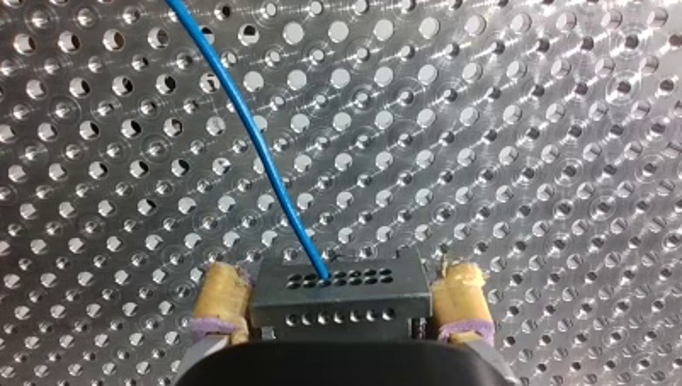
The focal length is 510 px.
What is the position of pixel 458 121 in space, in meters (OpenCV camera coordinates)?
(0.059, -0.036, 0.260)

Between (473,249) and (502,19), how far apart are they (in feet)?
0.395

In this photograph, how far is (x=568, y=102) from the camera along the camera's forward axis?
25.9 cm

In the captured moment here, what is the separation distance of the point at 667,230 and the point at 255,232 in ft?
0.744

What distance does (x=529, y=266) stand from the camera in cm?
29.2

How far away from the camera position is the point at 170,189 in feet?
0.863

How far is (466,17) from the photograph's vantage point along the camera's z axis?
0.241m

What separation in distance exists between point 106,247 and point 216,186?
71 millimetres

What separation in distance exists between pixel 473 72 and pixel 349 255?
0.381 feet

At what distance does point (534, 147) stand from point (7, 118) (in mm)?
262

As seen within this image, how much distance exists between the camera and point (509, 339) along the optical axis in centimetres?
31.2

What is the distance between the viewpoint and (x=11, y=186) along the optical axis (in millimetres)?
260

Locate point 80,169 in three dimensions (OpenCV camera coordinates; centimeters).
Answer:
(-13.1, -1.2, 25.8)

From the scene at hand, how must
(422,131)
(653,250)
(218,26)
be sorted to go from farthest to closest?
(653,250), (422,131), (218,26)

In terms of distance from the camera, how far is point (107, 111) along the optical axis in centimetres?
24.8

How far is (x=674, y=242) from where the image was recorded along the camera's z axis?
289 mm

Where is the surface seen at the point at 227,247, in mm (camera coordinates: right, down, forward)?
(-62, 30, 276)

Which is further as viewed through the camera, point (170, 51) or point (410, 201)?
point (410, 201)

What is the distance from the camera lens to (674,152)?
10.60 inches

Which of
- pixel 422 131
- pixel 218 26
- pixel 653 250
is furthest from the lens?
pixel 653 250

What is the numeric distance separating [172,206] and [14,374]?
151 mm

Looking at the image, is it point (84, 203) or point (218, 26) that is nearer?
point (218, 26)
